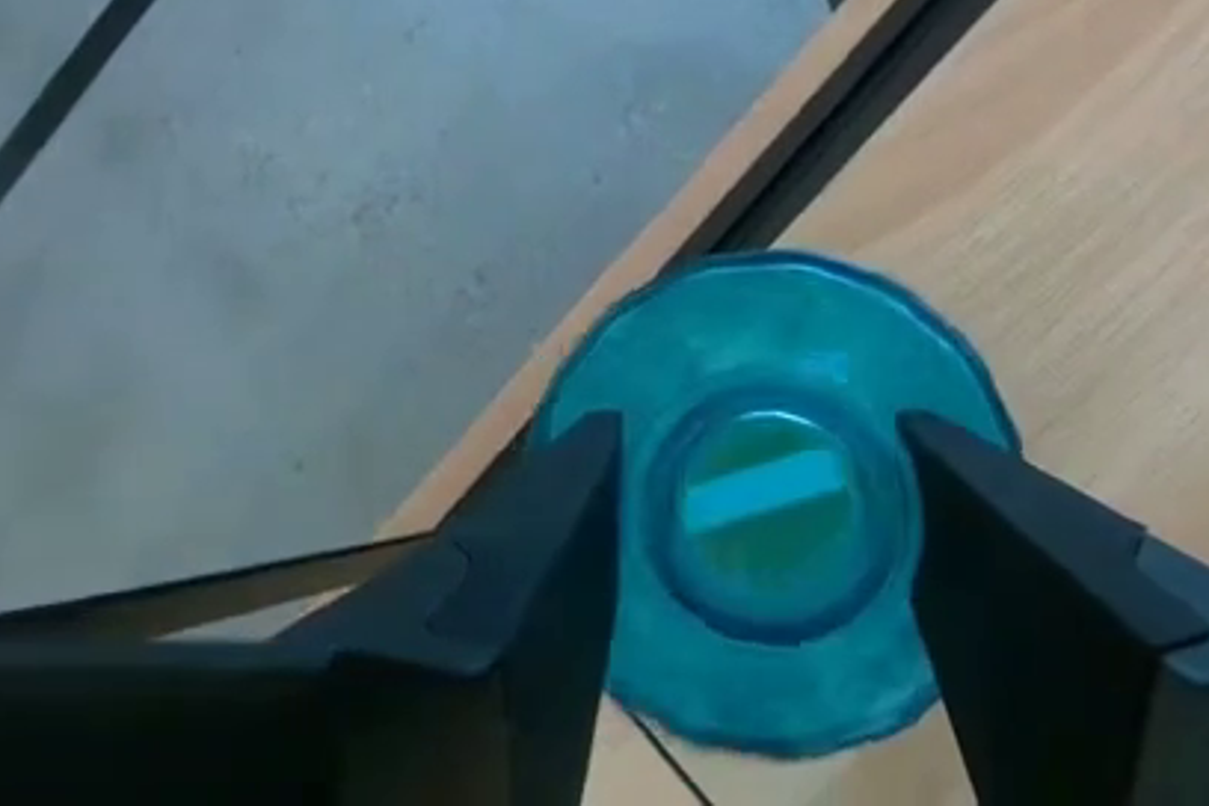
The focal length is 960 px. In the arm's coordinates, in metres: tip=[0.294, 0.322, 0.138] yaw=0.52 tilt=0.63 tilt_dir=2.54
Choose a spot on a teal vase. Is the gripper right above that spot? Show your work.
Teal vase: at (780, 514)
Spot straight below the gripper: (755, 451)
Offset right in the image ≈ 0.005 m
Offset up in the image ≈ -0.006 m
Image right, in the arm's axes = (cos(yaw), sin(yaw)) = (cos(0.52), sin(0.52)) = (0.868, 0.497)
Image up, in the arm's axes = (-sin(yaw), cos(yaw)) = (-0.497, 0.868)
Move = offset right × image right + offset up × image up = 0.005 × (0.868, 0.497) + (-0.006) × (-0.497, 0.868) = (0.007, -0.003) m
Goal = tip + move = (0.294, 0.322) + (0.007, -0.003) = (0.301, 0.319) m
Length of the move = √(0.007² + (-0.003)²) = 0.008 m
Lined up (within 0.02 m)? 0.008 < 0.02, so yes
